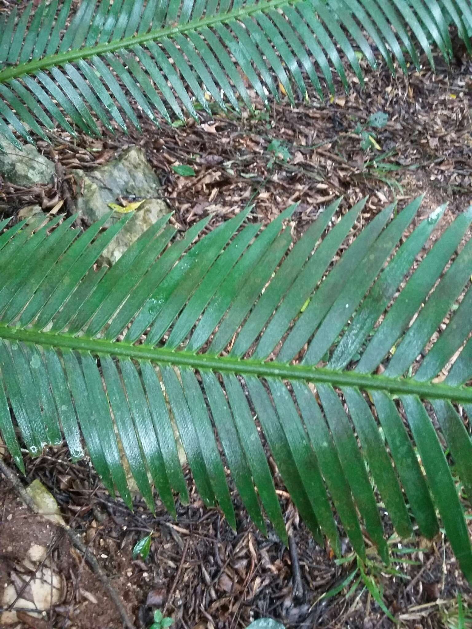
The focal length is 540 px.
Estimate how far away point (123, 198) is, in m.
1.139
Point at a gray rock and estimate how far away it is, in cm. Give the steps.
Pixel: (116, 187)
Edge pixels: (112, 263), (126, 149)
Size in the image = √((126 - 112)² + (263 - 149)²) = 115 px
Actual size ≈ 24.0 cm
Depth = focal length × actual size / size in the image = 540 × 24.0 / 115 = 112.7 cm
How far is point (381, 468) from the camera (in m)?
0.586
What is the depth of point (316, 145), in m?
1.326
